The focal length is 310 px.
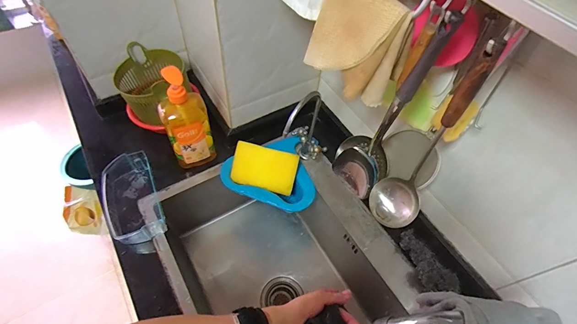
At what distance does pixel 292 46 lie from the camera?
2.229 ft

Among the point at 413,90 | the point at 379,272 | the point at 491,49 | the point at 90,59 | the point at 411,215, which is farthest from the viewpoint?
the point at 90,59

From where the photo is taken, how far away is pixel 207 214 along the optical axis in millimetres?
850

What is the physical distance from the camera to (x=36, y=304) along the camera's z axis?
1365mm

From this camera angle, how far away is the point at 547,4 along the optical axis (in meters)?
0.269

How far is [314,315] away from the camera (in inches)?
18.23

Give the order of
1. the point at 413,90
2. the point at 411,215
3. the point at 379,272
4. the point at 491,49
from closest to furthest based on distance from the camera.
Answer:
the point at 491,49
the point at 413,90
the point at 411,215
the point at 379,272

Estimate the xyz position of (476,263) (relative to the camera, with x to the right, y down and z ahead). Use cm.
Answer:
(36.5, 19.7, 61.0)

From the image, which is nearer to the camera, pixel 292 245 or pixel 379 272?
pixel 379 272

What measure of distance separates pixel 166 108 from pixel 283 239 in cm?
46.3

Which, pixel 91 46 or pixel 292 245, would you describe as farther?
pixel 292 245

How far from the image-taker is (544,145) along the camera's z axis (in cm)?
41.7

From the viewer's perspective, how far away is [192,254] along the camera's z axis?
83.8 cm

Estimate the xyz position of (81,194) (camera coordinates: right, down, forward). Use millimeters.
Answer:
(-838, 131, 1270)

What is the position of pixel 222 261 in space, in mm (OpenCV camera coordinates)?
(-180, 271, 852)

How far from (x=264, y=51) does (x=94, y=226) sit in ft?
3.790

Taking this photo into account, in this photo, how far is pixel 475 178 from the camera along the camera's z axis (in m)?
0.526

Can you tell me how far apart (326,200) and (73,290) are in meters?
1.287

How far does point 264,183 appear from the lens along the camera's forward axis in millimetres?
755

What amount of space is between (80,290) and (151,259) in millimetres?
994

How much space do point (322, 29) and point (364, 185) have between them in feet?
0.954

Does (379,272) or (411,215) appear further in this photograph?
(379,272)

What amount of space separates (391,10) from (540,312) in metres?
0.389
